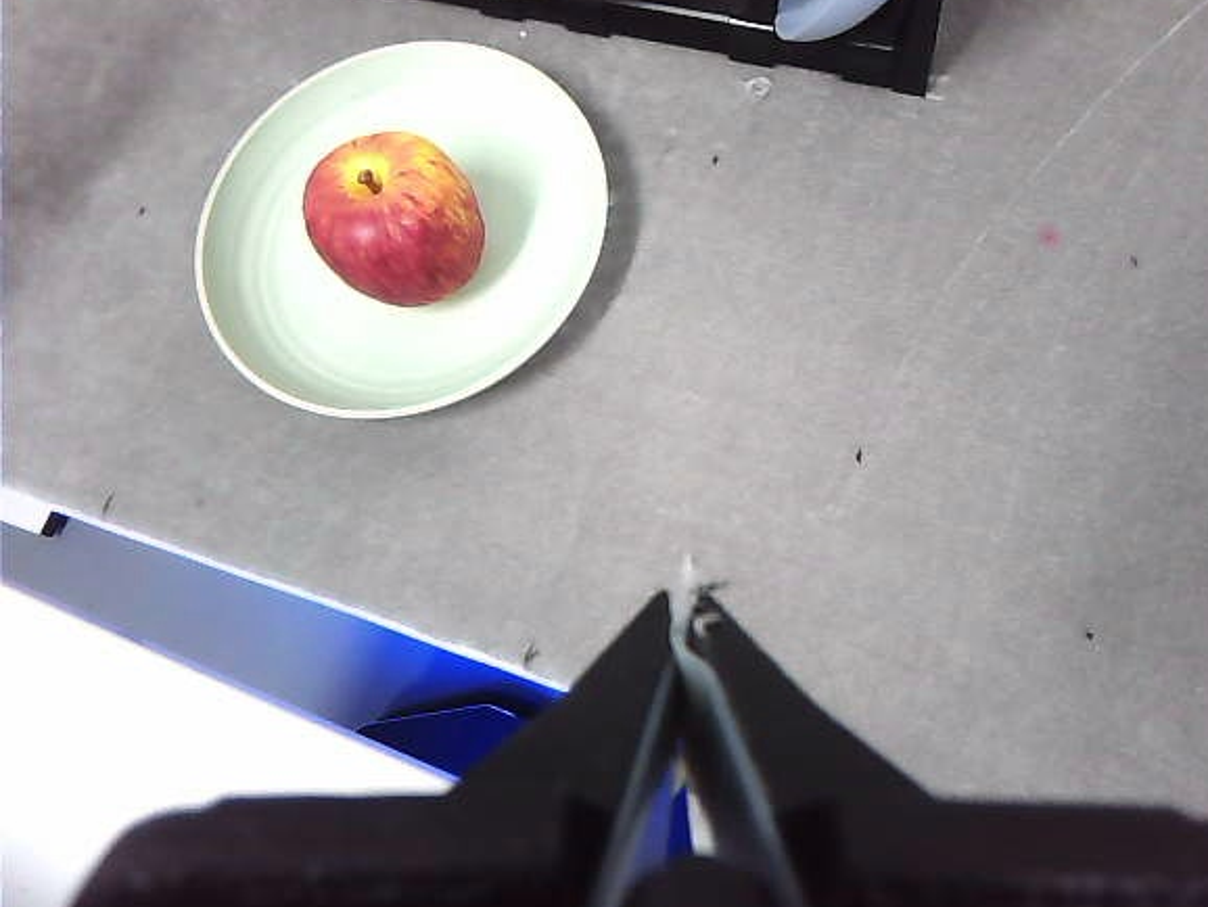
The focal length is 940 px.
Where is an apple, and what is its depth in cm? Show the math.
Pixel: (391, 216)
Edge pixels: (340, 274), (452, 162)
Span in the image = √((452 - 340)² + (274 - 162)²) = 158 px
Real span ≈ 6.8 cm
Depth = focal length × real span / span in the image = 940 × 6.8 / 158 = 40.5 cm
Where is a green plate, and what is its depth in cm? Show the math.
Pixel: (331, 352)
Edge pixels: (251, 380), (551, 80)
Span in the image = √((551 - 251)² + (380 - 80)²) = 424 px
Real span ≈ 20.1 cm
Depth = focal length × real span / span in the image = 940 × 20.1 / 424 = 44.6 cm
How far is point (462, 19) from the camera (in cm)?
50.7
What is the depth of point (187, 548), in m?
0.43
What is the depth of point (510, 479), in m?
0.42
